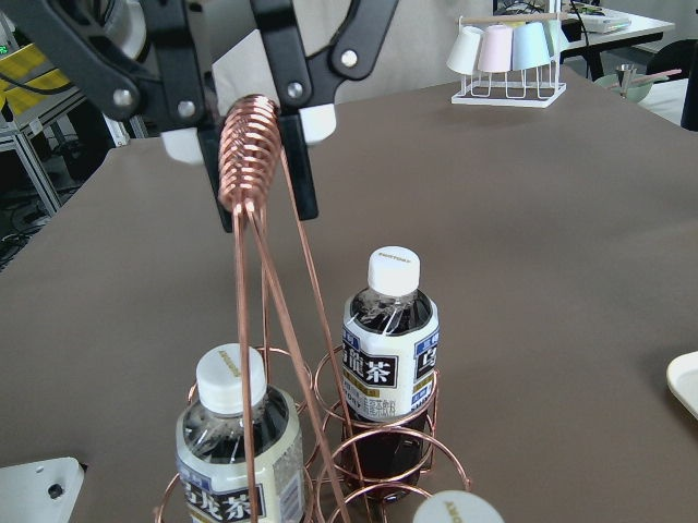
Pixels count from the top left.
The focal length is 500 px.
Guess how far the surface at (663,342) is from the lens. Answer in millimeters.
Approximately 487 mm.
What's the depth to the surface at (608,440) (millimeters)?
Approximately 412 mm.
Does the surface at (232,491) lie farther from the camera than the surface at (376,106)?
No.
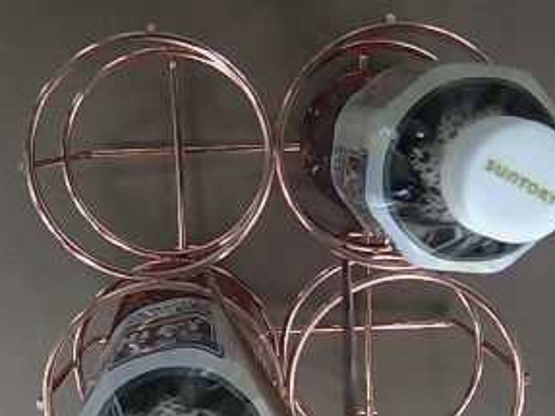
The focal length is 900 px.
Guess how far the surface at (463,391) is from the lens. Answer in millimeters.
Approximately 440 mm.
What's the depth to the surface at (138,24) (millimeters)?
Approximately 428 mm.
Does the surface at (455,374) lie farther from the camera than the surface at (213,320)?
Yes.
